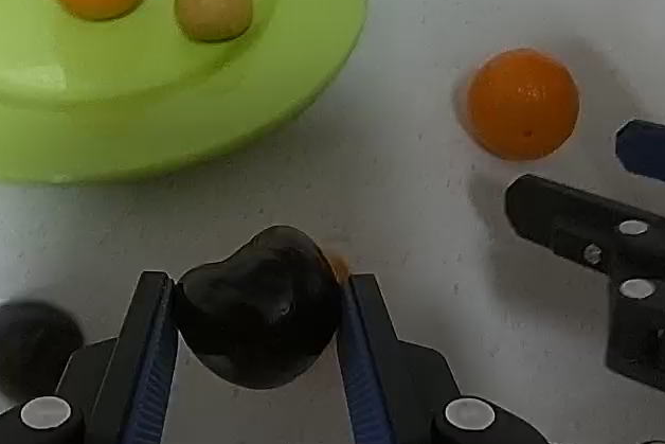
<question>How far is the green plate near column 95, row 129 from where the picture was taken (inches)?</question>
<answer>7.9 in</answer>
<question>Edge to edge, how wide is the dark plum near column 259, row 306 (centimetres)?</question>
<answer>2.9 cm</answer>
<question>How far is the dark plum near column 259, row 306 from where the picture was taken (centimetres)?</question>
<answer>10.6 cm</answer>
